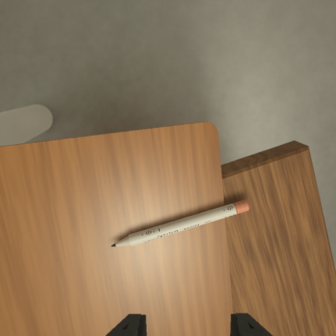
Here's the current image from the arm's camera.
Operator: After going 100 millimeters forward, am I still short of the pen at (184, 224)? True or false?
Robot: true
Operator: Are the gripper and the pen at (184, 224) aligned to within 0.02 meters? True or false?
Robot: false
